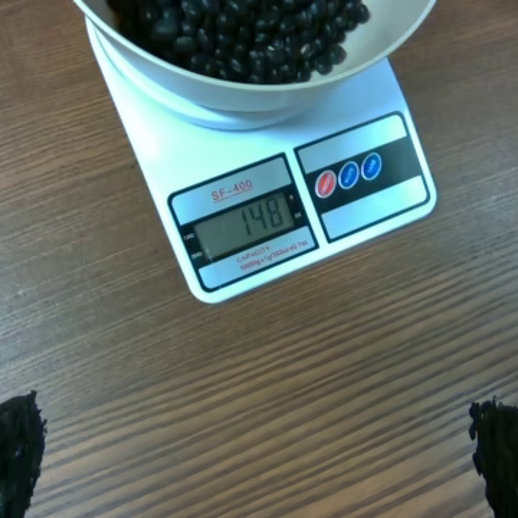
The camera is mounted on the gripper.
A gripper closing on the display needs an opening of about 0.020m.
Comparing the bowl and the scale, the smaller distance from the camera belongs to the bowl.
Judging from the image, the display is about 0.051m long.
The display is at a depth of 0.252m.
